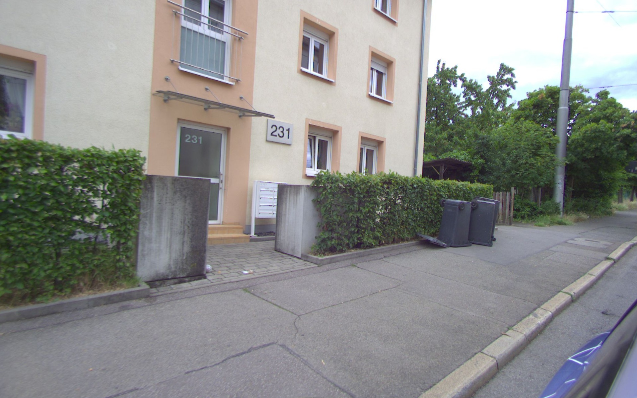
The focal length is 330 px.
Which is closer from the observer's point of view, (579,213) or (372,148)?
(372,148)

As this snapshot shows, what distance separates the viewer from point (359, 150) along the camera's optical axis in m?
10.9

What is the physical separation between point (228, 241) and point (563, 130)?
606 inches

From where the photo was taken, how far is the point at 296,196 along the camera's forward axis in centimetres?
599

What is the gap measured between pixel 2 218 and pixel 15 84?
367 centimetres

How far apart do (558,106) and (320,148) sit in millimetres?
13457

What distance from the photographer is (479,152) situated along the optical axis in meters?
15.3

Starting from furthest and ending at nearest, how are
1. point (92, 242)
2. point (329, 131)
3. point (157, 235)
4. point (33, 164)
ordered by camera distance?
point (329, 131) > point (157, 235) > point (92, 242) > point (33, 164)

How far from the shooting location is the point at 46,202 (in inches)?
126

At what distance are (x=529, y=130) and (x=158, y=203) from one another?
1516 centimetres

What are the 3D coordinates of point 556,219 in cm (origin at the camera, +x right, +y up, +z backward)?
(973, -92, -1320)

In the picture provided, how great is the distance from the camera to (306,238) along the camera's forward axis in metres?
5.86

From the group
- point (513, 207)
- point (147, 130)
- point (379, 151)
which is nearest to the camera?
point (147, 130)

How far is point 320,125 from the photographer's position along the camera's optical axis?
916 cm

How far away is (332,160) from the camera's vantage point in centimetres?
970

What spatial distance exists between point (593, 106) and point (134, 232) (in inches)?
766

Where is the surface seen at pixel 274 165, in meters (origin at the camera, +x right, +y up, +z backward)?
(-0.98, 0.71, -8.13)

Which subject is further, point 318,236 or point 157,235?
point 318,236

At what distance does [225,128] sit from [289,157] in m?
1.76

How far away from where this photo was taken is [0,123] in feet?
17.1

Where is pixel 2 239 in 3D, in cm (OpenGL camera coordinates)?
(-285, -39, -301)

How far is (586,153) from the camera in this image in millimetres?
13371

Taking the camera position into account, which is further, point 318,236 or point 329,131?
point 329,131
